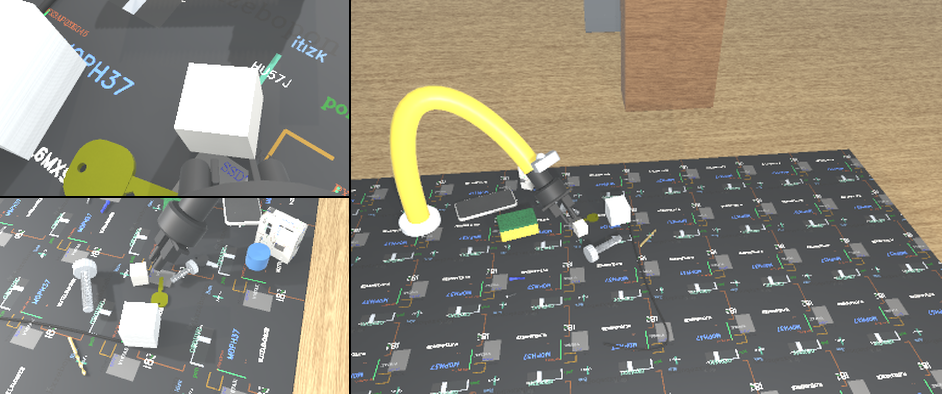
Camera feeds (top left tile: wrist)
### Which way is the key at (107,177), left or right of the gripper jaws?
Left.

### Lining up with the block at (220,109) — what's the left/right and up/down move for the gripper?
Left: 0.1in and up: 0.8in.

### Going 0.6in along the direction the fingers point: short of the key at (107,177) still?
Yes.

